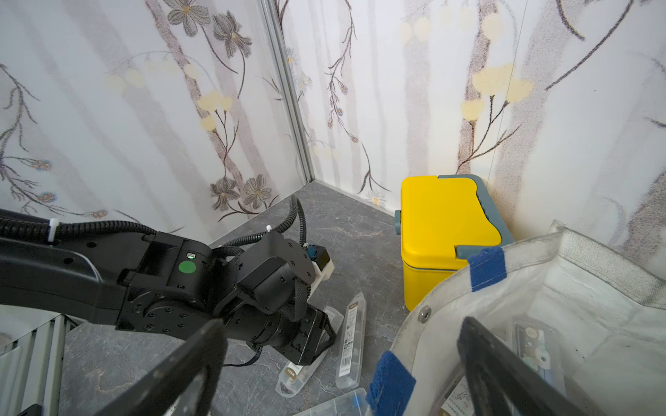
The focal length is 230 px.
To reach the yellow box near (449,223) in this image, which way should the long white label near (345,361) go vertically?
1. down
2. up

2. up

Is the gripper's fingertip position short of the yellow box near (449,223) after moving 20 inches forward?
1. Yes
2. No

2. No

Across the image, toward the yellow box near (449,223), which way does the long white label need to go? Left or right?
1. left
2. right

2. right

